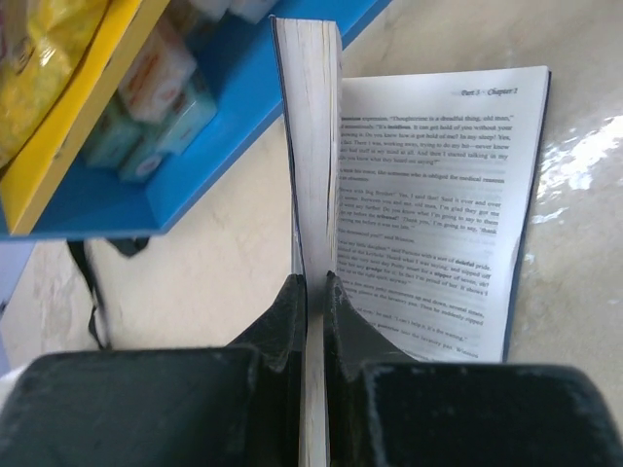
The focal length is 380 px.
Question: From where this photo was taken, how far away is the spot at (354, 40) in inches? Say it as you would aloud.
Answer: eleven inches

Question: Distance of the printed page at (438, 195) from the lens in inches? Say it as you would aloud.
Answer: ten inches

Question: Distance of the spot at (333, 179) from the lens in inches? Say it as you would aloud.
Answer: five inches

